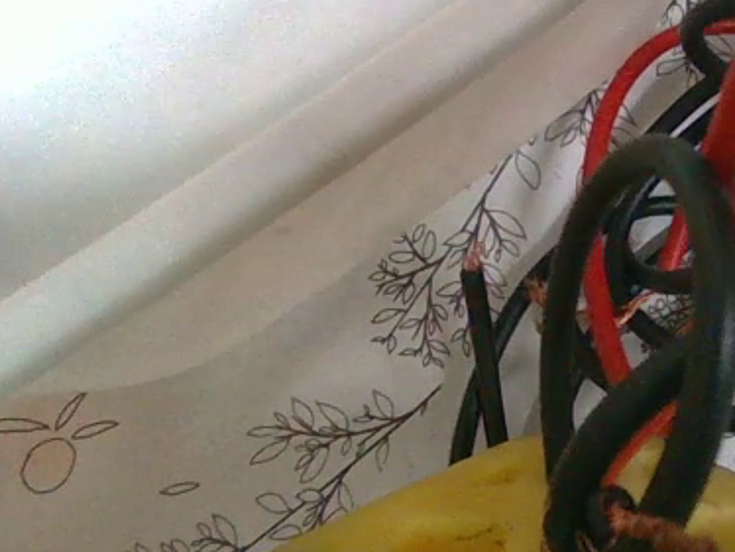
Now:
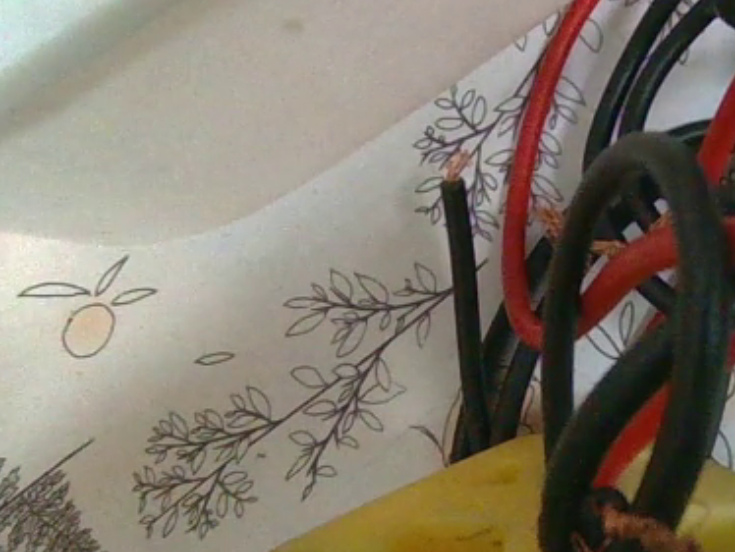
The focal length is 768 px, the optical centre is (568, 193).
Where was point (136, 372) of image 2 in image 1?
[100, 505]
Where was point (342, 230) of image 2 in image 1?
[302, 361]
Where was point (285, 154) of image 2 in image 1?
[255, 306]
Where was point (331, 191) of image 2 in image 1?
[290, 323]
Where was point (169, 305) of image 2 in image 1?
[132, 437]
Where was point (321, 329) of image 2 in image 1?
[284, 456]
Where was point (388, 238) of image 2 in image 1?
[346, 368]
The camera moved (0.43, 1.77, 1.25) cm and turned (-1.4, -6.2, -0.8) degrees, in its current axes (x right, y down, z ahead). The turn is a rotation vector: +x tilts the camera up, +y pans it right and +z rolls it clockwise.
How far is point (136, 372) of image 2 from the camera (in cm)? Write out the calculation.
Match in image 1: (100, 505)
Lens distortion: small
With the camera's turn undone = (100, 505) rotated by (1.4, 6.2, 0.8) degrees = (207, 461)
Parallax in y = 461 - 372 = 89 px
Pixels from centre = 461 - 193 = 268 px
Depth = (focal length * move down - pixels from centre * move ahead) / parallax = (768 * 1.77 - 268 * 1.25) / 89 = (1359.36 - 335) / 89 = 1024.36 / 89 = 11.5 cm
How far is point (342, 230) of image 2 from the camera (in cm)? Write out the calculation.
Match in image 1: (302, 361)
Lens distortion: small
With the camera's turn undone = (302, 361) rotated by (1.4, 6.2, 0.8) degrees = (391, 334)
Parallax in y = 334 - 230 = 104 px
Pixels from centre = 334 - 193 = 141 px
Depth = (focal length * move down - pixels from centre * move ahead) / parallax = (768 * 1.77 - 141 * 1.25) / 104 = (1359.36 - 176.25) / 104 = 1183.11 / 104 = 11.4 cm
